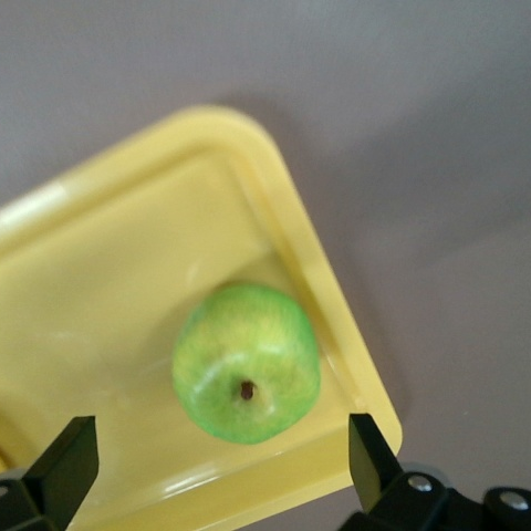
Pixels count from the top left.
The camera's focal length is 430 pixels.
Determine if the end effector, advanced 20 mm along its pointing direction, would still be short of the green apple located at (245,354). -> yes
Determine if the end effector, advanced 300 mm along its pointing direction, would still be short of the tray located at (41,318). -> no
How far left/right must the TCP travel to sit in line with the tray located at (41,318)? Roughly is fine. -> left 12 cm
